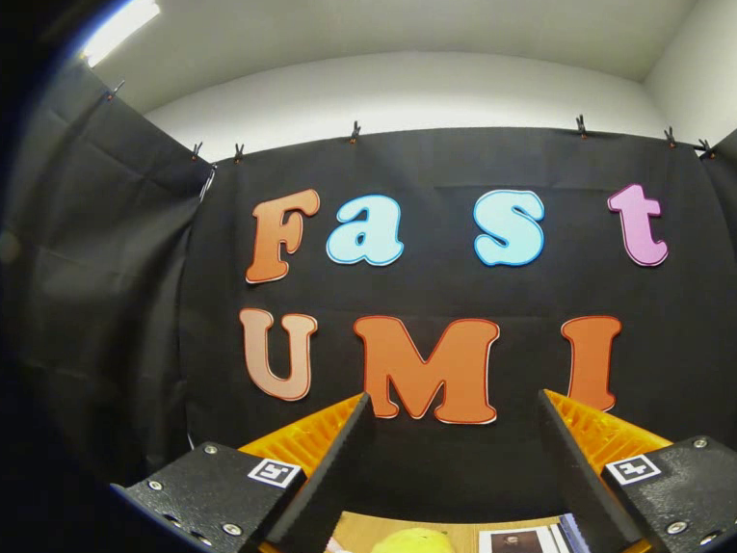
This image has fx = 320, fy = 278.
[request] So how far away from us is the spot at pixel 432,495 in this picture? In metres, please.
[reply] Roughly 0.671 metres from the viewpoint.
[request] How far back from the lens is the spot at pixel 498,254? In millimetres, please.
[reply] 795 millimetres from the camera.
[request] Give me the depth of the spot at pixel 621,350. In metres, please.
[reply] It's 0.613 metres away.
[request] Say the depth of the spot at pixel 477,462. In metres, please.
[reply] It's roughly 0.662 metres from the lens.
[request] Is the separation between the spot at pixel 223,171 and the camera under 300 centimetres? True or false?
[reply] True.
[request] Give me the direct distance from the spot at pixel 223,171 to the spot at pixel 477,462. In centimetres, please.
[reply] My estimate is 161.1 centimetres.
